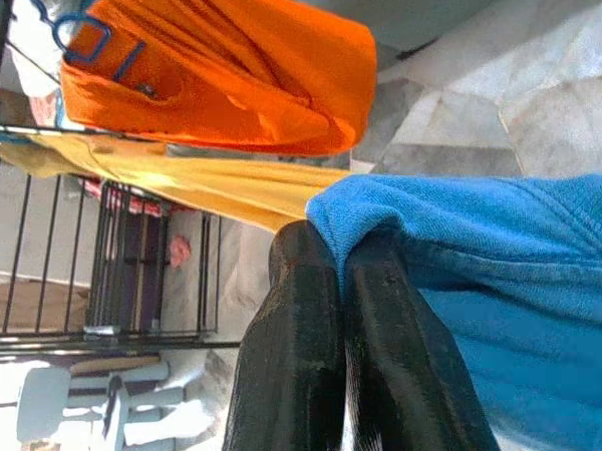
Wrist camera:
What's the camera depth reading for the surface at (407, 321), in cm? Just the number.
6.2
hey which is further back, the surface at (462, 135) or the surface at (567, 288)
surface at (462, 135)
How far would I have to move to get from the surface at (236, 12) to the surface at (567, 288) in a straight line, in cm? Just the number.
58.8
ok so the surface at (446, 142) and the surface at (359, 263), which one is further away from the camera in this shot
surface at (446, 142)
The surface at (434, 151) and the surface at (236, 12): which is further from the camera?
surface at (434, 151)
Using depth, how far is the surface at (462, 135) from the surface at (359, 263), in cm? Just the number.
89.3
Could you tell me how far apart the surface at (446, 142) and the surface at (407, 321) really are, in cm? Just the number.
91.8
